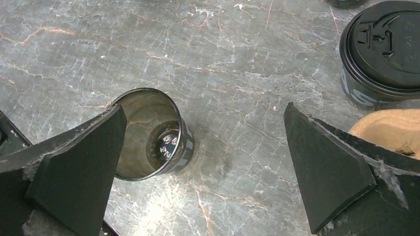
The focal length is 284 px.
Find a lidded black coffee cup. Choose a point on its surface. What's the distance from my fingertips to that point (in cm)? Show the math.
Where the fingertips would meet: pixel (204, 111), depth ~ 15.0 cm
Lidded black coffee cup: pixel (401, 50), depth ~ 22.9 cm
Forward = object depth - fingertip depth = 22.9 - 15.0 = 7.9 cm
Right of the fingertips ~ 16.0 cm
Down from the fingertips ~ -4.1 cm
Distance = sqrt(forward**2 + right**2 + down**2) = sqrt(7.9**2 + 16.0**2 + (-4.1)**2) = 18.3 cm
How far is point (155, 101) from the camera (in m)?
0.296
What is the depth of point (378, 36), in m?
0.238
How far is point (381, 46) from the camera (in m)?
0.235
